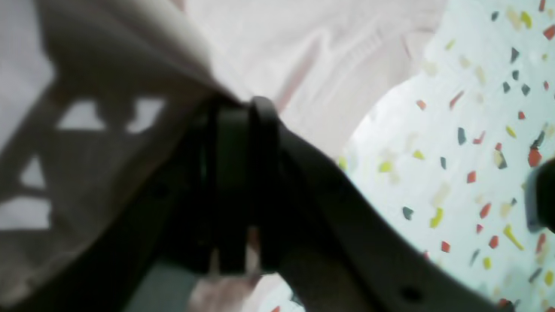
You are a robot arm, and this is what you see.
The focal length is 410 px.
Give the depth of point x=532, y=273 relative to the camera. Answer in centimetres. ~31cm
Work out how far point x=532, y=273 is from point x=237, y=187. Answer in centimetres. ~30cm
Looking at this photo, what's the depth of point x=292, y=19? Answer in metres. ~0.17m
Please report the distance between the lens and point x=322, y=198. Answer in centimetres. ~8cm
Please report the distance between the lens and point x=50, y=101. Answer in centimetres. ~12cm
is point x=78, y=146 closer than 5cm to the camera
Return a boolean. false
